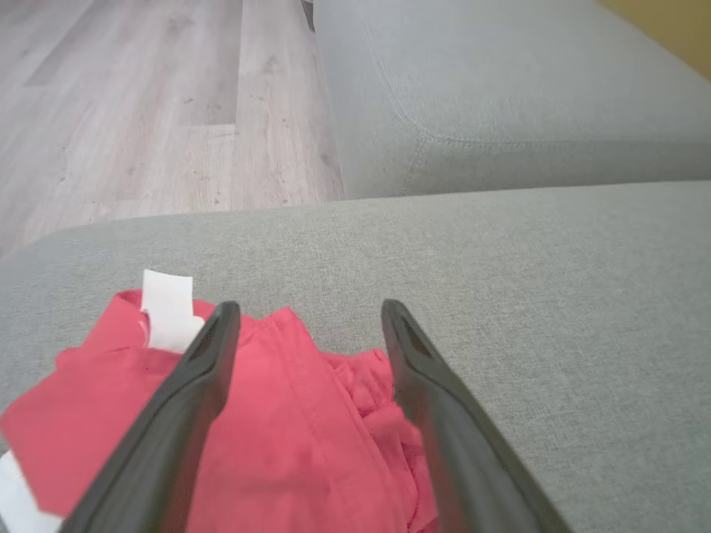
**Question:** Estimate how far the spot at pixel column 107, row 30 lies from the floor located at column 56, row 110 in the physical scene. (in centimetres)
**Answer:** I get 61.2 cm.

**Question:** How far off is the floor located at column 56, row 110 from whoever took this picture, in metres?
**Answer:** Roughly 0.992 m from the viewpoint.

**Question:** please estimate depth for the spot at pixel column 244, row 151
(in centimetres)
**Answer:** 95.3 cm.

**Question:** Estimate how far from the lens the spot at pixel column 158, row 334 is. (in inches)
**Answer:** Estimated at 5.7 in.

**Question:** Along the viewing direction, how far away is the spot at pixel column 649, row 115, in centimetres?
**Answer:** Estimated at 51.7 cm.

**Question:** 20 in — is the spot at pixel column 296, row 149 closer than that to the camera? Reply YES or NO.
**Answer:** NO

